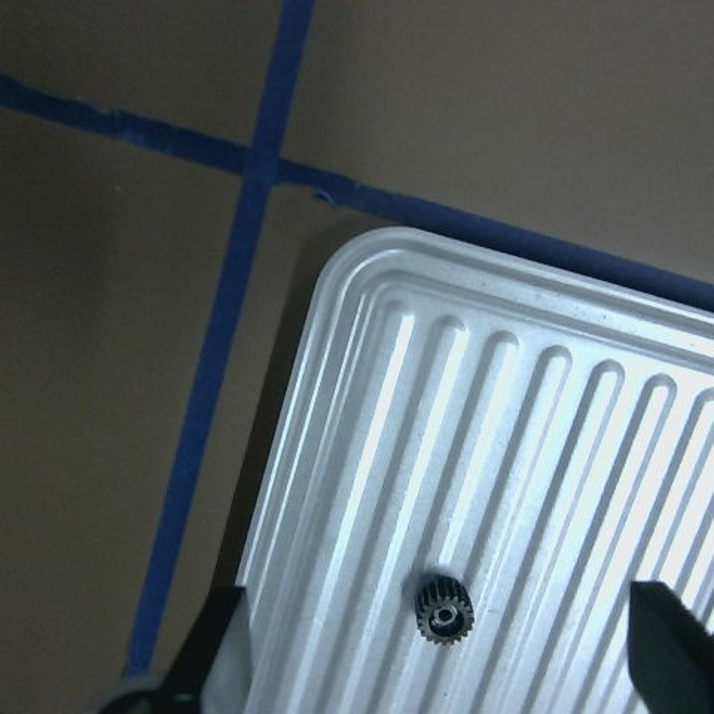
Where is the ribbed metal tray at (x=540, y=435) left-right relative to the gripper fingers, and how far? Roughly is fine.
Something like 2in to the right.
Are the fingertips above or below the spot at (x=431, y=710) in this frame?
In the frame, the fingertips are above the spot at (x=431, y=710).
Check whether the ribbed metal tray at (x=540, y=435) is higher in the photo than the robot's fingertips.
Yes.
